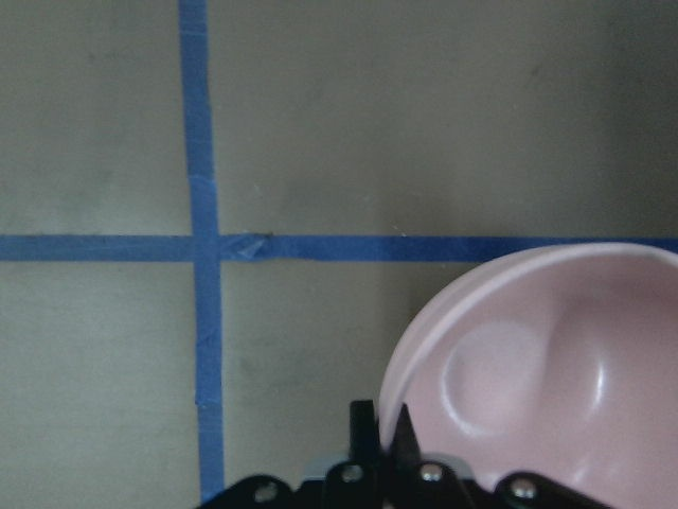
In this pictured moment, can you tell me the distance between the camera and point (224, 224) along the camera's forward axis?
184mm

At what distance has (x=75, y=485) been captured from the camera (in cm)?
19.7

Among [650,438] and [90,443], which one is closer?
[650,438]

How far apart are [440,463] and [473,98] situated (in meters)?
0.128

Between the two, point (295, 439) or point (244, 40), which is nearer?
point (244, 40)

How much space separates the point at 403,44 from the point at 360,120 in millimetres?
31

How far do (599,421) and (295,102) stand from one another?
164 millimetres

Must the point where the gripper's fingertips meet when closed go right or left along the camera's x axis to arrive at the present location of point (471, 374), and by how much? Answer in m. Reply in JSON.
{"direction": "right", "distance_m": 0.038}

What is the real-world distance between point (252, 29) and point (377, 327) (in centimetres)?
11.9

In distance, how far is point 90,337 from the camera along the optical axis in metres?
0.188

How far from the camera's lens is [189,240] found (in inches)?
7.27

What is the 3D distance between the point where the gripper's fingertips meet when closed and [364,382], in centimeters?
3.7

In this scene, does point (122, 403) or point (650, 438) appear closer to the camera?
point (650, 438)

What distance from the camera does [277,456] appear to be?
0.653ft

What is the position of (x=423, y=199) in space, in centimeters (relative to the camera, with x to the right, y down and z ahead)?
(3.1, -2.1, 18.6)

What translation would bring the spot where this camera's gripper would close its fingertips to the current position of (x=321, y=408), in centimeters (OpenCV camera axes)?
(-2.0, 0.3, 3.6)

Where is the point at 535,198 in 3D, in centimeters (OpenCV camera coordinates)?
(7.5, -2.2, 18.8)

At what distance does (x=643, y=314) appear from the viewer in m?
0.165

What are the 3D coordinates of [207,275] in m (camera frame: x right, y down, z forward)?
(-0.051, 0.007, 0.187)

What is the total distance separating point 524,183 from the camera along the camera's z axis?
18.7 cm

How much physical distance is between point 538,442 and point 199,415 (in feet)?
0.436

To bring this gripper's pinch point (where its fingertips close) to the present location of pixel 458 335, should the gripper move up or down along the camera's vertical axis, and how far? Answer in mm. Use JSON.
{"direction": "up", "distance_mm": 28}

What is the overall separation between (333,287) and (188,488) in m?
0.101

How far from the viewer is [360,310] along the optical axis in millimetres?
192

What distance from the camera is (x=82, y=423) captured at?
19.3 cm
